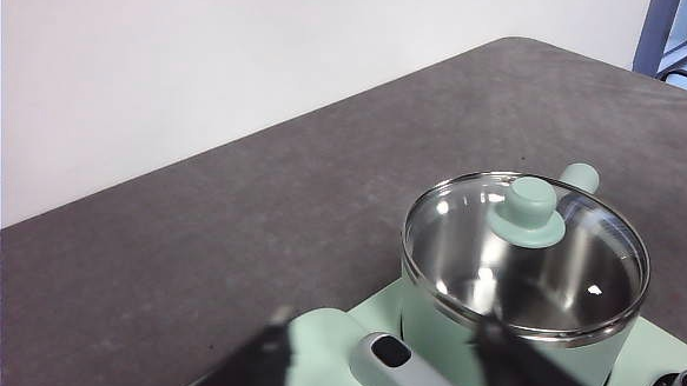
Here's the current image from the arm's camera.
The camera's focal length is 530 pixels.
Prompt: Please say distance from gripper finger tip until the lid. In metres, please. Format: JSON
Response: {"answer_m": 0.242}

